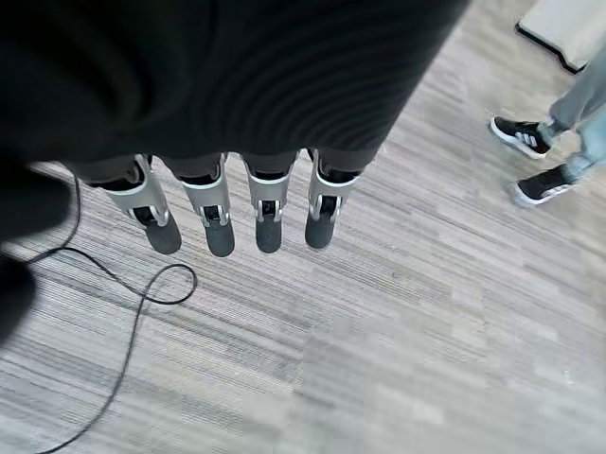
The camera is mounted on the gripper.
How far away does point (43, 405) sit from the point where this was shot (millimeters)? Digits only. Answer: 492
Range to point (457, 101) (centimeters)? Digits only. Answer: 120.5
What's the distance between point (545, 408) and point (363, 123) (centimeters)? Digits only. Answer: 116.9
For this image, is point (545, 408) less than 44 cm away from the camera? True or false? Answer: False.
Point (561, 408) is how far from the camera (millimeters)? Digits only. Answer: 865
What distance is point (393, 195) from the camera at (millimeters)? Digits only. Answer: 952
